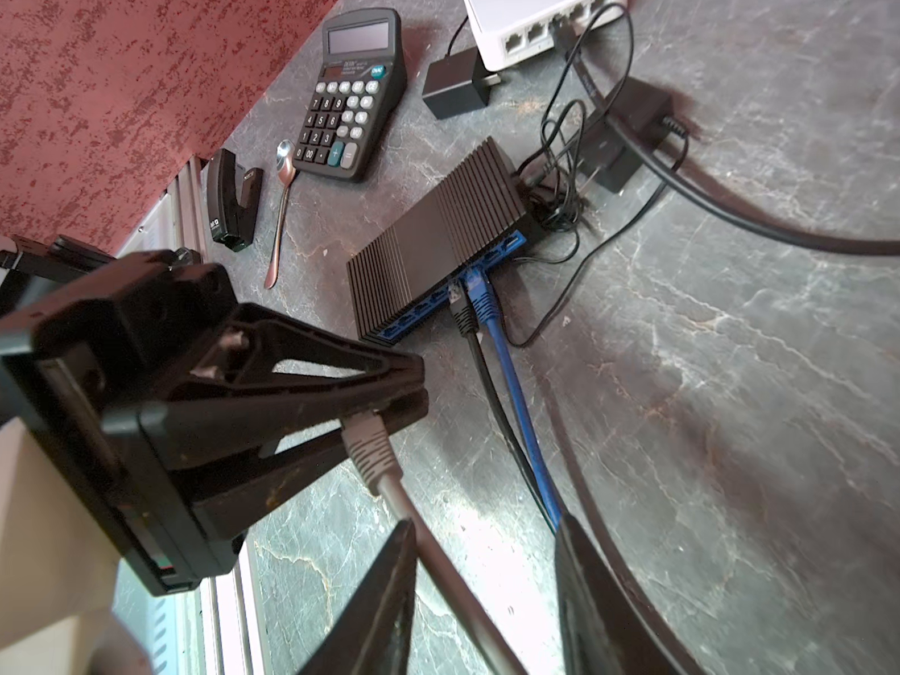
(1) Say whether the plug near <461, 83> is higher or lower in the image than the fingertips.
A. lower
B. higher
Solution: B
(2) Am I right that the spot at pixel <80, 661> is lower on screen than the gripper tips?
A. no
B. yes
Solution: B
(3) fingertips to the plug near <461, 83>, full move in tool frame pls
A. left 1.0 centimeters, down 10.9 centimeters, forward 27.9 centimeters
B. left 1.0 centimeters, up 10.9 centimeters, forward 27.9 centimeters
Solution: B
